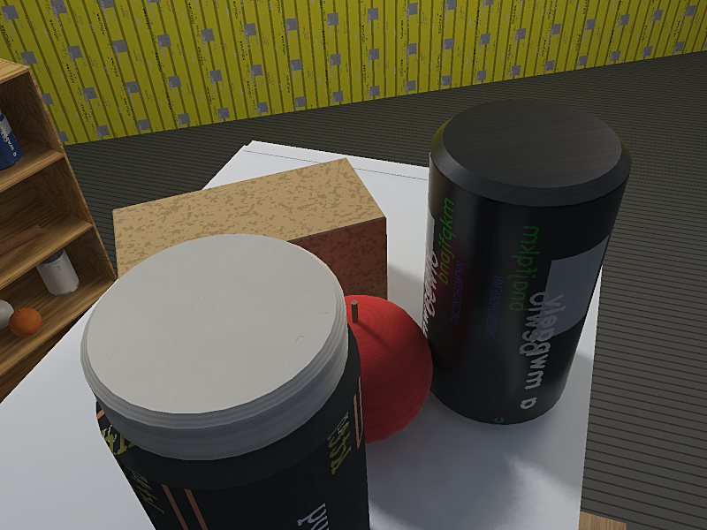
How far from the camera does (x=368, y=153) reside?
2556 mm

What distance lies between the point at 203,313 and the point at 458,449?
6.20 inches

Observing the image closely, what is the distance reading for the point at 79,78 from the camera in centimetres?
255.2

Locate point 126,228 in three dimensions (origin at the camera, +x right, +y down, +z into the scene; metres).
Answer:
(-0.104, -0.017, 0.276)

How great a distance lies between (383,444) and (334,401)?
0.431 feet

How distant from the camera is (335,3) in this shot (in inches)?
102.03

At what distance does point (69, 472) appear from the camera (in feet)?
0.831

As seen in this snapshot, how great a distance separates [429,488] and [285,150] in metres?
0.276

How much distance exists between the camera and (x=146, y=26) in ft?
8.141

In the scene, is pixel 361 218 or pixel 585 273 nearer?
pixel 585 273

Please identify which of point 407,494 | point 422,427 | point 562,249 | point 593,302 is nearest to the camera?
point 562,249

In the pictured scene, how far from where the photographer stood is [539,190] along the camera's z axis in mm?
181

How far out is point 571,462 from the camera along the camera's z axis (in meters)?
0.246

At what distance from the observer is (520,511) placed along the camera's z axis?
9.13 inches

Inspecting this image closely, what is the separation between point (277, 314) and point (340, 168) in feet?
0.608

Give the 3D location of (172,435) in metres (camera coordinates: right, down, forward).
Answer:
(-0.034, 0.032, 0.115)

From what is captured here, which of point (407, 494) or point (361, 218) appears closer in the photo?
point (407, 494)
